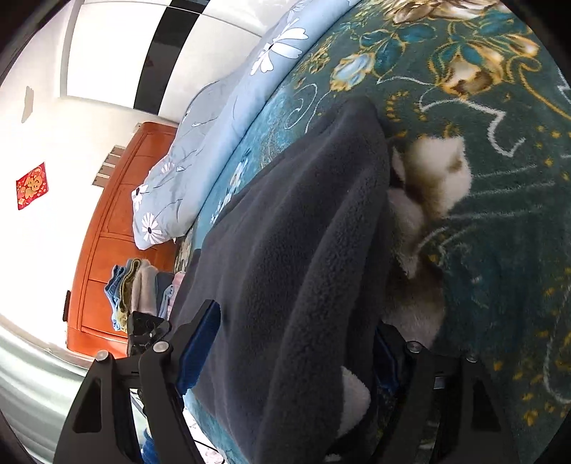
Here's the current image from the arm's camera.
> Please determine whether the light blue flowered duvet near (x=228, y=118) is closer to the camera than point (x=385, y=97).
Nope.
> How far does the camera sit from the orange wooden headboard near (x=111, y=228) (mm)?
986
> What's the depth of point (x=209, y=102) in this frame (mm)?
1057
